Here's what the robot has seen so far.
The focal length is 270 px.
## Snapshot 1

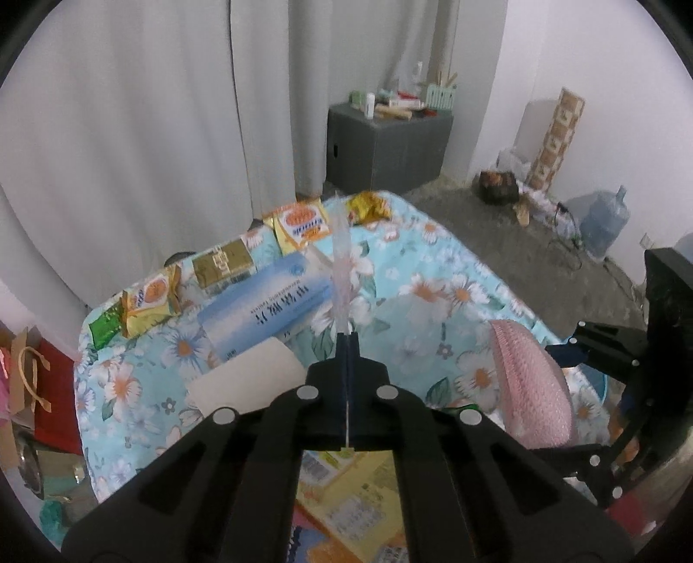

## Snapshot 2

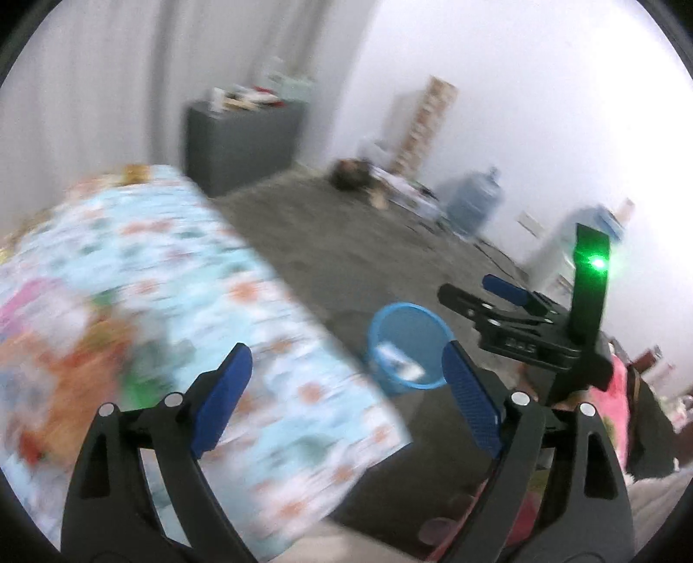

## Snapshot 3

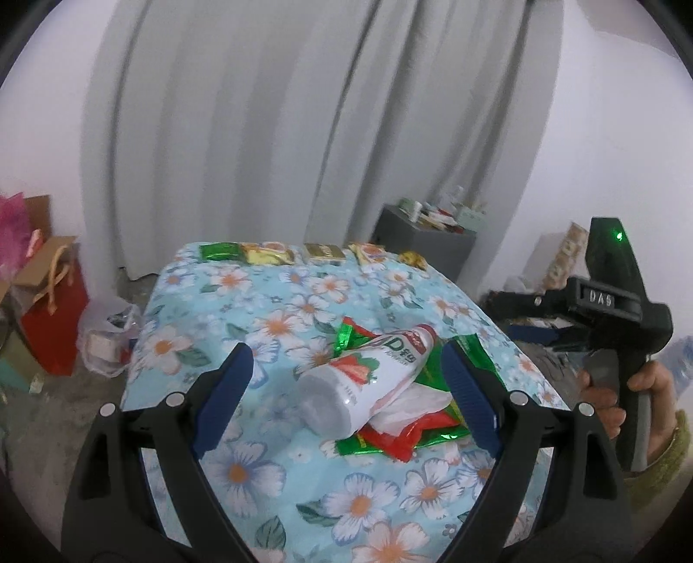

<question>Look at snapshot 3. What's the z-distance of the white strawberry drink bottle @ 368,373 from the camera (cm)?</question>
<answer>Looking through the camera, the white strawberry drink bottle @ 368,373 is about 20.8 centimetres away.</answer>
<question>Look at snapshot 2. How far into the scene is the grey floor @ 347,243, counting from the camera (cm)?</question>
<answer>The grey floor @ 347,243 lies at roughly 117.3 centimetres from the camera.</answer>
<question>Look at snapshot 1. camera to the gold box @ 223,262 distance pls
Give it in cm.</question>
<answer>From the lens, the gold box @ 223,262 is about 30.1 centimetres away.</answer>
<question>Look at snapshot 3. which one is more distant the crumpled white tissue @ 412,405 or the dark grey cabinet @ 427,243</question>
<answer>Out of the crumpled white tissue @ 412,405 and the dark grey cabinet @ 427,243, the one further from the camera is the dark grey cabinet.</answer>
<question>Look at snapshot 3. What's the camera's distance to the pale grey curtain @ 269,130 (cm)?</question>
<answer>The image puts the pale grey curtain @ 269,130 at a depth of 88.8 centimetres.</answer>
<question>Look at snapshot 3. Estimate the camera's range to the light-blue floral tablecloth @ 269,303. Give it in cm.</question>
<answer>The light-blue floral tablecloth @ 269,303 lies at roughly 35.5 centimetres from the camera.</answer>
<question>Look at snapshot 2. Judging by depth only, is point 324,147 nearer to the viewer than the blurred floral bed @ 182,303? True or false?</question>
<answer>False.</answer>
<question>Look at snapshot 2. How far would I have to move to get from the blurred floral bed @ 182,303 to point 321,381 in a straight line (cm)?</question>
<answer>The 3D distance between the blurred floral bed @ 182,303 and point 321,381 comes to 16.7 centimetres.</answer>
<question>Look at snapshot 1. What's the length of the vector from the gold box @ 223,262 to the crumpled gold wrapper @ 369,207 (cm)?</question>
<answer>The real-world distance between the gold box @ 223,262 and the crumpled gold wrapper @ 369,207 is approximately 21.5 centimetres.</answer>
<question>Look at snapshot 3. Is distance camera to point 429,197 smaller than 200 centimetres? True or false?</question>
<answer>True.</answer>
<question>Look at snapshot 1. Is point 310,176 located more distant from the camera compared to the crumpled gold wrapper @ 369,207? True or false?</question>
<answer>True.</answer>
